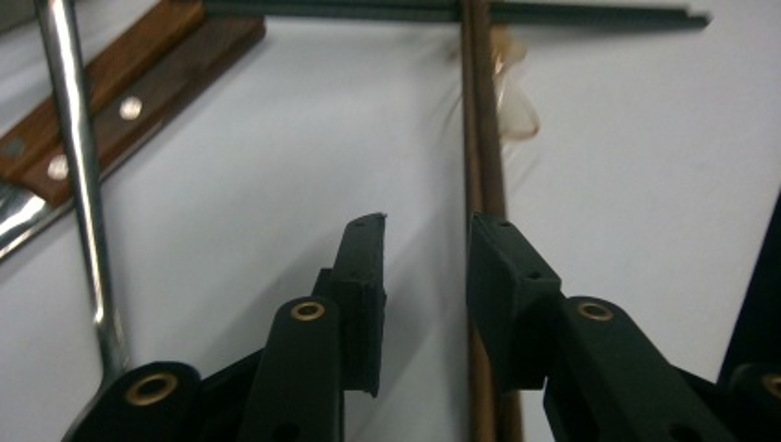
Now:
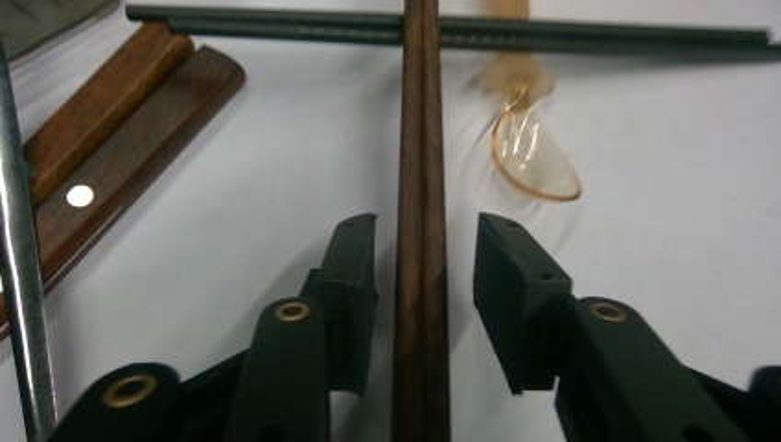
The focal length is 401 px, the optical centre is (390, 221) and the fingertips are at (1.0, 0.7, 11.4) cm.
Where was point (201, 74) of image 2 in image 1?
[231, 23]
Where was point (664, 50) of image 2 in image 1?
[609, 20]
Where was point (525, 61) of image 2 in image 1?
[500, 32]
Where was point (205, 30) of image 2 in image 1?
out of view
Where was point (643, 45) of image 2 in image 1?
[593, 15]
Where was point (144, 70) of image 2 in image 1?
[183, 17]
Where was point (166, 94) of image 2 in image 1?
[201, 37]
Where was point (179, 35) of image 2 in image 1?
out of view
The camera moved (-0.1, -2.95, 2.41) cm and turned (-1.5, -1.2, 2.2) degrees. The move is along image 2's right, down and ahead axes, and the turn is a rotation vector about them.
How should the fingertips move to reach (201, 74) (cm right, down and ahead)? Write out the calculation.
Match in image 1: (231, 23)
Lens distortion: small
Corrected for the turn = (231, 23) rotated by (1.5, 1.2, -2.2) degrees = (231, 18)
Parallax in y = 18 - 74 = -56 px
Pixels from centre = 18 - 221 = -203 px
Depth = (focal length × move down - pixels from centre × move ahead) / parallax = (401 × (-2.95) - (-203) × 2.41) / (-56) = (-1182.95 - (-489.23)) / (-56) = -693.72 / (-56) = 12.4 cm
Right of the camera = (x - centre x) × depth / focal length = (201 - 390) × 12.4 / 401 = -5.8 cm
Down from the camera = (y - centre y) × depth / focal length = (74 - 221) × 12.4 / 401 = -4.5 cm
Offset = (right, down, depth) - fingertips = (-5.8, -4.5, 12.4) - (1.0, 0.7, 11.4) = (-6.8, -5.2, 1.0) cm
Is that point where the fingertips would close? no
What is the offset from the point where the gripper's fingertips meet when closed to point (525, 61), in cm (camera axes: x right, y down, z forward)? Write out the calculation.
Match in image 1: (500, 32)
Lens distortion: small
Corrected for the turn = (500, 32) rotated by (1.5, 1.2, -2.2) degrees = (503, 14)
Parallax in y = 14 - 61 = -47 px
Pixels from centre = 14 - 221 = -207 px
Depth = (focal length × move down - pixels from centre × move ahead) / parallax = (401 × (-2.95) - (-207) × 2.41) / (-47) = (-1182.95 - (-498.87)) / (-47) = -684.08 / (-47) = 14.6 cm
Right of the camera = (x - centre x) × depth / focal length = (525 - 390) × 14.6 / 401 = 4.9 cm
Down from the camera = (y - centre y) × depth / focal length = (61 - 221) × 14.6 / 401 = -5.8 cm
Offset = (right, down, depth) - fingertips = (4.9, -5.8, 14.6) - (1.0, 0.7, 11.4) = (3.9, -6.5, 3.2) cm
Is that point where the fingertips would close? no
